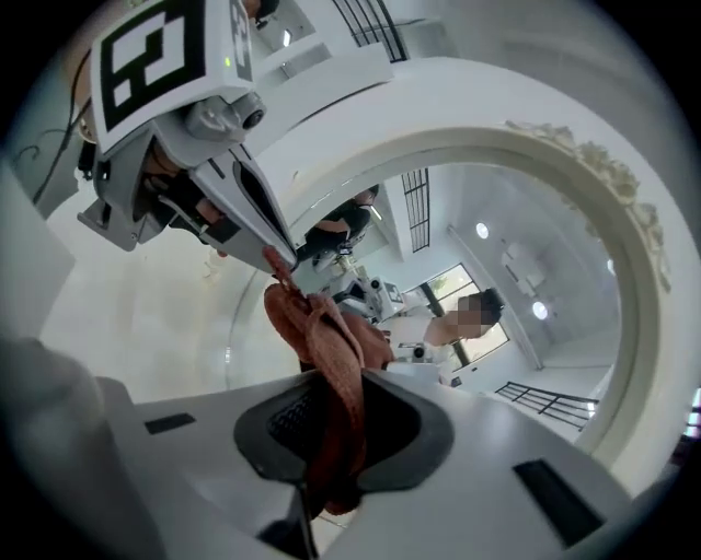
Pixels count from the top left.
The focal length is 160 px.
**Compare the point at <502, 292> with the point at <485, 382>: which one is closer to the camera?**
The point at <485, 382>.

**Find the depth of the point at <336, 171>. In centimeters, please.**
~22.3 centimeters.

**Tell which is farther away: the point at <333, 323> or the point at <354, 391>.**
The point at <333, 323>.

